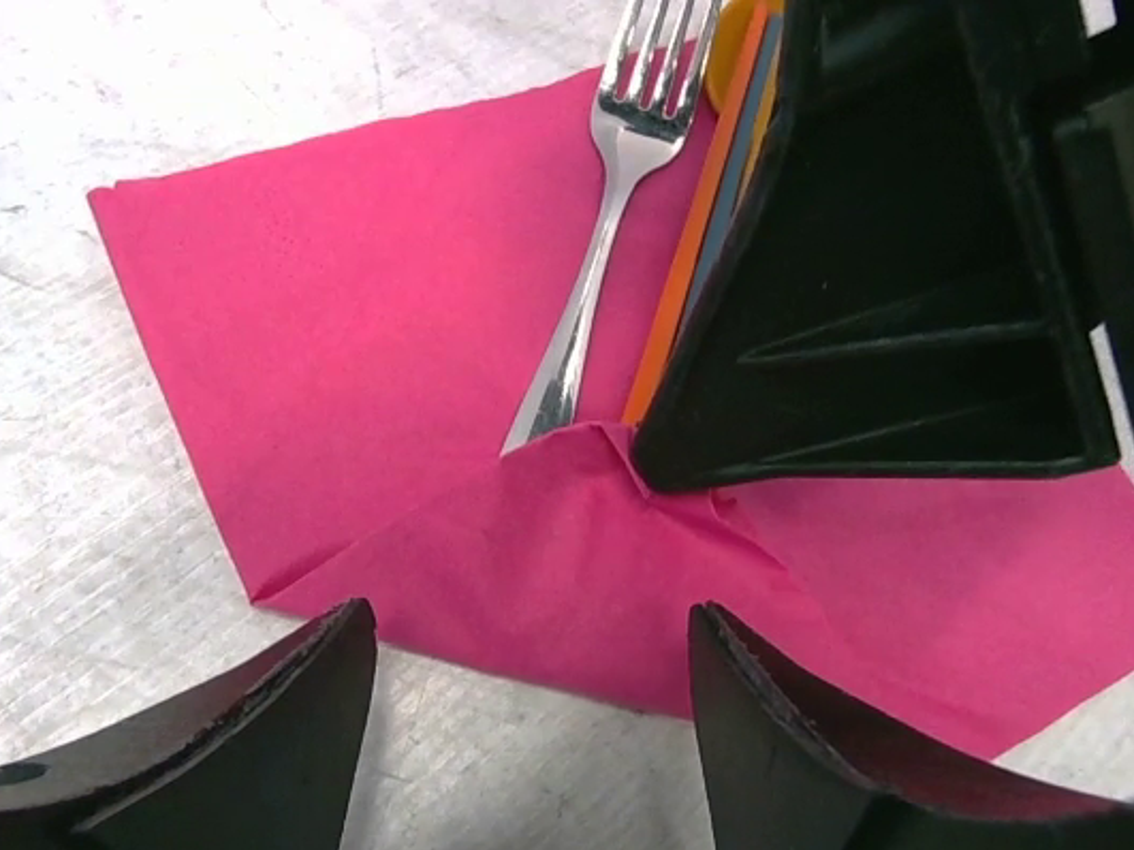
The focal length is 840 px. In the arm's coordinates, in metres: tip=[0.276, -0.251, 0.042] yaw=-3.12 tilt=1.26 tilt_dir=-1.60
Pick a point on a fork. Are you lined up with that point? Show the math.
Fork: pixel (639, 129)
Spot straight below the gripper: (520, 648)
Offset right in the image: about 0.026 m
Offset up in the image: about 0.136 m
Image right, in the arm's axes = (cos(yaw), sin(yaw)) = (cos(-3.12), sin(-3.12)) = (-1.000, -0.022)
Image up, in the arm's axes = (-sin(yaw), cos(yaw)) = (0.022, -1.000)
Move = offset right * image right + offset up * image up = 0.026 * (-1.000, -0.022) + 0.136 * (0.022, -1.000) = (-0.023, -0.137) m
Goal = tip + move = (0.276, -0.251) + (-0.023, -0.137) = (0.253, -0.388) m
Length of the move = sqrt((-0.023)^2 + (-0.137)^2) = 0.139 m
Lined up (within 0.02 m)? 0.139 >= 0.02, so no
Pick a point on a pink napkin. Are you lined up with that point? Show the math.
Pink napkin: pixel (344, 297)
Spot straight below the gripper: (520, 648)
Offset right in the image: about -0.043 m
Offset up in the image: about 0.080 m
Image right, in the arm's axes = (cos(yaw), sin(yaw)) = (cos(-3.12), sin(-3.12)) = (-1.000, -0.022)
Image up, in the arm's axes = (-sin(yaw), cos(yaw)) = (0.022, -1.000)
Move = offset right * image right + offset up * image up = -0.043 * (-1.000, -0.022) + 0.080 * (0.022, -1.000) = (0.045, -0.079) m
Goal = tip + move = (0.276, -0.251) + (0.045, -0.079) = (0.321, -0.330) m
Length of the move = sqrt(0.045^2 + (-0.079)^2) = 0.091 m
Lined up (within 0.02 m)? 0.091 >= 0.02, so no
